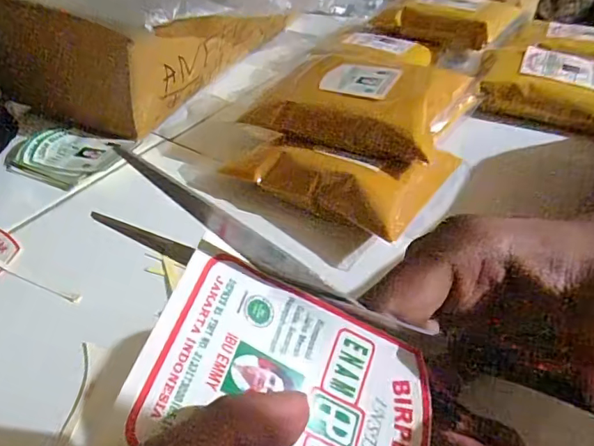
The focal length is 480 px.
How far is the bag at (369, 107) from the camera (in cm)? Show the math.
Endpoints: (239, 116), (435, 141)
Actual size ≈ 13.7 cm
Size in pixels = √((435 - 239)² + (141 - 116)²) = 198 px
Distance = focal length · actual size / size in pixels = 480 · 13.7 / 198 = 33.2 cm
